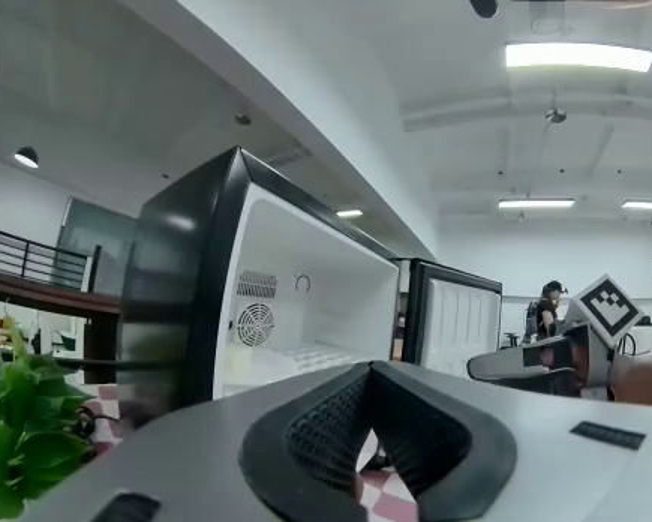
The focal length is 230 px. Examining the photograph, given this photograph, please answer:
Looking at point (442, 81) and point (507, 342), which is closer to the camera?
point (442, 81)

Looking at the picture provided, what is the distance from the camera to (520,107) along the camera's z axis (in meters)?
1.67

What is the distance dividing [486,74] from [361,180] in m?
1.90

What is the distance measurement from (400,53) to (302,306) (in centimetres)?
269.3

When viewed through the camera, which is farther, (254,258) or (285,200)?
(254,258)

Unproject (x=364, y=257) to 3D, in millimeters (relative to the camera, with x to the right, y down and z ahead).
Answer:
(63, -6, 364)

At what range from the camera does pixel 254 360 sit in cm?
33.6

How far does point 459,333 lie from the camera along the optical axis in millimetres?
494

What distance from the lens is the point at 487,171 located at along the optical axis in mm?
2954

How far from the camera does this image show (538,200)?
2416mm

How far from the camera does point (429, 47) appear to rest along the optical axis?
1.59 m

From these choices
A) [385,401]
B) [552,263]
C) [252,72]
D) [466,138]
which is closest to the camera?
[385,401]

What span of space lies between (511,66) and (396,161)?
5.241ft

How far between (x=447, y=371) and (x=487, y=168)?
12.314 ft

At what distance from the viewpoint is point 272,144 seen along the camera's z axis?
2983 mm

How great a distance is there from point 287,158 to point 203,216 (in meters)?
3.51

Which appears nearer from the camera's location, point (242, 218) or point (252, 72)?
point (242, 218)

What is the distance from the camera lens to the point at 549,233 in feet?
10.24

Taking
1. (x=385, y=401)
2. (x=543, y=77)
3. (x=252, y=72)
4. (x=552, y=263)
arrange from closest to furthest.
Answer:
(x=385, y=401) < (x=252, y=72) < (x=543, y=77) < (x=552, y=263)

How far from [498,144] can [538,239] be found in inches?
91.16

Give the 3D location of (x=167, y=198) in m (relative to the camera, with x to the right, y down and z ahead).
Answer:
(-0.185, -0.069, 0.239)

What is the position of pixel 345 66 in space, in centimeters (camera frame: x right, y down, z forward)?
(9.9, -163.6, 155.8)

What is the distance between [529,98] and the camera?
5.045 feet
